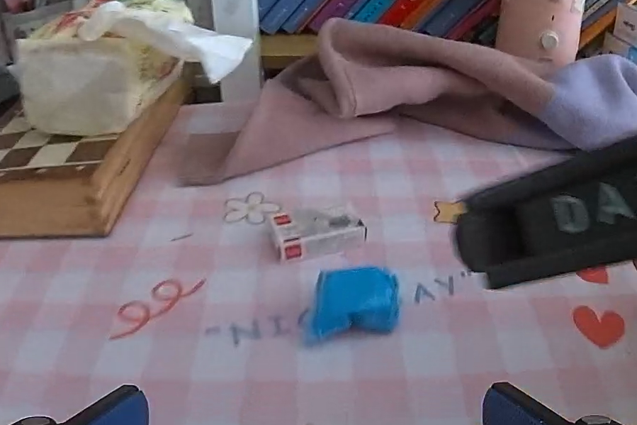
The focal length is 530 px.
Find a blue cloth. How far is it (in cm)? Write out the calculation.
Location: (355, 304)
Edges: (309, 308), (400, 298)
Span in the image = √((400 - 309)² + (308 - 298)²) = 92 px
Physical span ≈ 4.6 cm
Distance from the camera = focal length · physical span / span in the image = 530 · 4.6 / 92 = 26.5 cm
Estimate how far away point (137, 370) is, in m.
0.255
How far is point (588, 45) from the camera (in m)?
0.512
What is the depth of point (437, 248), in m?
0.325
